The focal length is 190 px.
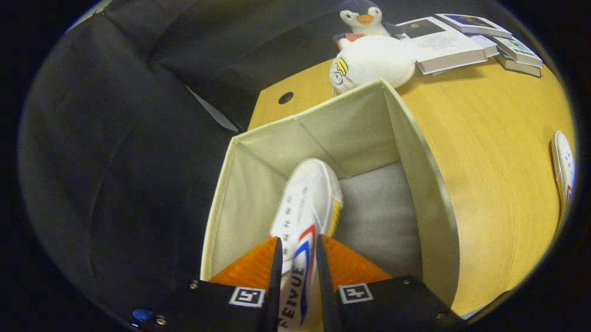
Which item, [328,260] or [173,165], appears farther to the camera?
[173,165]

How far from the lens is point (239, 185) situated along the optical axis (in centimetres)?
23.6

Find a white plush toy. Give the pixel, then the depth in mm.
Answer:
(373, 63), 282 mm

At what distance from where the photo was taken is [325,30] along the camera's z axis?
19.67 inches

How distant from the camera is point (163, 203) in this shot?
1.897 feet

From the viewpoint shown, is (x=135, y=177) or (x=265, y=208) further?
(x=135, y=177)

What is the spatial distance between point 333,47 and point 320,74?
18.2cm

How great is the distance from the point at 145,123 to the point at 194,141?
0.792 ft

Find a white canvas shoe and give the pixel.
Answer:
[306,209]

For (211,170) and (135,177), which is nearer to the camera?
(135,177)

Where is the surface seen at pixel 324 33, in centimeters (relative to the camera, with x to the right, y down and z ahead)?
(10.2, -53.3, 51.4)

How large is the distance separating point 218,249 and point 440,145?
13.53 inches

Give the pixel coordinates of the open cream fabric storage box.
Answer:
(420,151)

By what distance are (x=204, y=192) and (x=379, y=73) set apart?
2.546 feet

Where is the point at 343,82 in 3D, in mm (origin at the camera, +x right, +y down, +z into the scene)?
(96, -191, 341)

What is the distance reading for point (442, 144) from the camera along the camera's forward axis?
234mm

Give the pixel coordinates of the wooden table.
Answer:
[496,139]

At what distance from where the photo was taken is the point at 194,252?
2.027ft

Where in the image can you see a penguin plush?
(364,16)

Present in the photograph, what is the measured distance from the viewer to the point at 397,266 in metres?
0.198

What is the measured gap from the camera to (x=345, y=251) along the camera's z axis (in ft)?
0.360

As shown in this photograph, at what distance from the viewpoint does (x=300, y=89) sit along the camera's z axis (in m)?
0.552
